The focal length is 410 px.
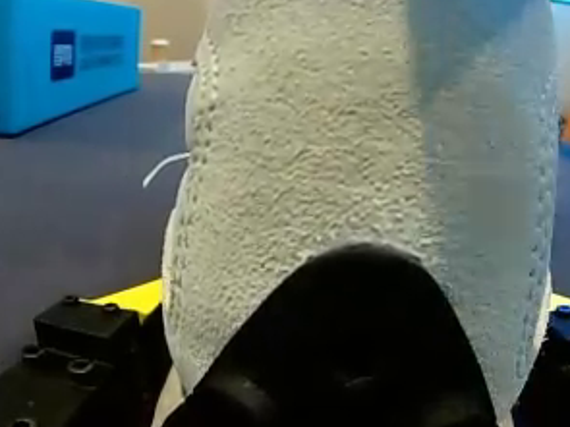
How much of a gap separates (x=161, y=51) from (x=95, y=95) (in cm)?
145.7

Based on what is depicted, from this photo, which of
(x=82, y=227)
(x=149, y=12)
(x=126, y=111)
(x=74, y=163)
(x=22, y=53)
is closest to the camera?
(x=82, y=227)

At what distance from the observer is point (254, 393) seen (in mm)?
53

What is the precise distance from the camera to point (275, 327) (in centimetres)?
5.5

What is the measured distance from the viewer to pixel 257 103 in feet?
0.186

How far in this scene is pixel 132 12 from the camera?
1.873 feet

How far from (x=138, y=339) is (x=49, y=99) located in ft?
1.324

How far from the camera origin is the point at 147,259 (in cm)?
17.9

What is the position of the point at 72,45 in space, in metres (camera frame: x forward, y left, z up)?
(0.410, 0.260, 0.182)

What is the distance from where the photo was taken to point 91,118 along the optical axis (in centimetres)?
42.5

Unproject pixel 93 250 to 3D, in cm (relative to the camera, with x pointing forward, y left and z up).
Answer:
(17.9, 9.0, -2.1)

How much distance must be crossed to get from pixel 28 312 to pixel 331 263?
0.438 feet

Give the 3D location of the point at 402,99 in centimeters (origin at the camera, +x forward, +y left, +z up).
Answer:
(5.3, -1.6, 1.5)

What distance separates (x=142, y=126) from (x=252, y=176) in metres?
0.391

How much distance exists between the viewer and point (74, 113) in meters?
0.447

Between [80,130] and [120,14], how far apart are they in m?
0.266

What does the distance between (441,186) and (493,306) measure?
0.068 ft

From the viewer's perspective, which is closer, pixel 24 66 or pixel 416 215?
pixel 416 215

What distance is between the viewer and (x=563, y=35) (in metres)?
1.610

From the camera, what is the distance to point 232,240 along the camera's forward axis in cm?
5.9

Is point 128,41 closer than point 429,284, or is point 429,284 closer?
point 429,284

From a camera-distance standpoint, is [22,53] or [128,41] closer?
[22,53]

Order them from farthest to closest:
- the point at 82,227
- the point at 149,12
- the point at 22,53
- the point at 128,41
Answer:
the point at 149,12, the point at 128,41, the point at 22,53, the point at 82,227
